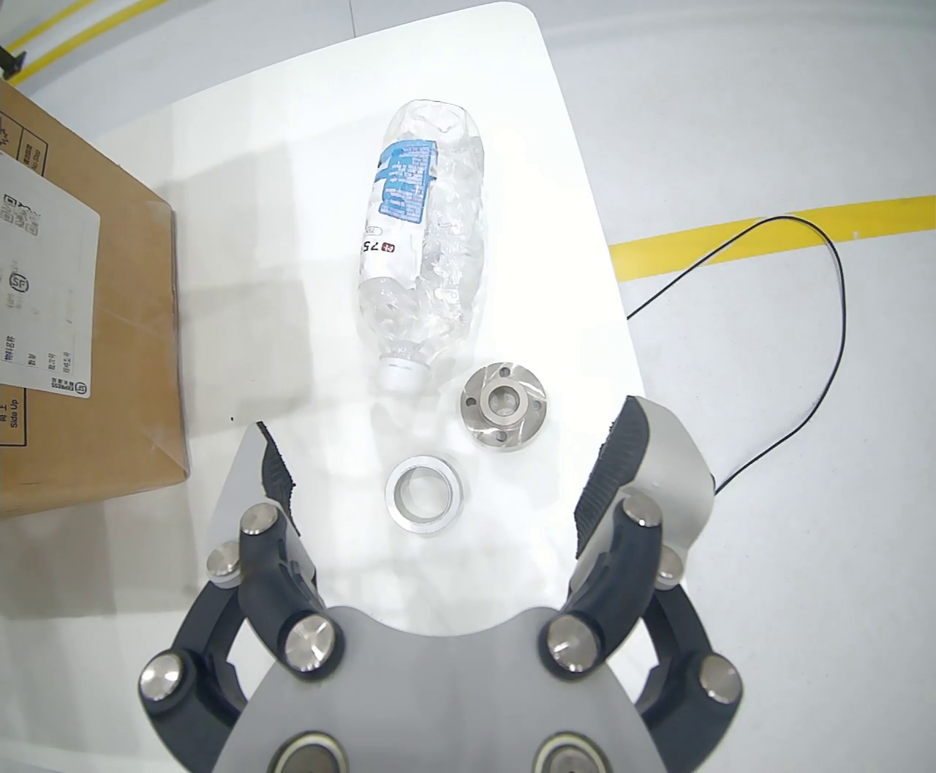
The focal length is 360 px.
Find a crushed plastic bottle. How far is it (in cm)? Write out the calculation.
Position in the image: (425, 242)
Edges: (413, 362), (435, 101)
Size in the image = √((435 - 413)² + (362 - 101)²) = 262 px
Actual size ≈ 16.0 cm
Distance = focal length · actual size / size in the image = 360 · 16.0 / 262 = 22.0 cm
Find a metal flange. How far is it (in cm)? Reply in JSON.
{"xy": [504, 405], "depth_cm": 24.0}
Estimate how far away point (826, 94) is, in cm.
90.9
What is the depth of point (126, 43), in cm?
116.7
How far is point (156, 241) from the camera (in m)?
0.264
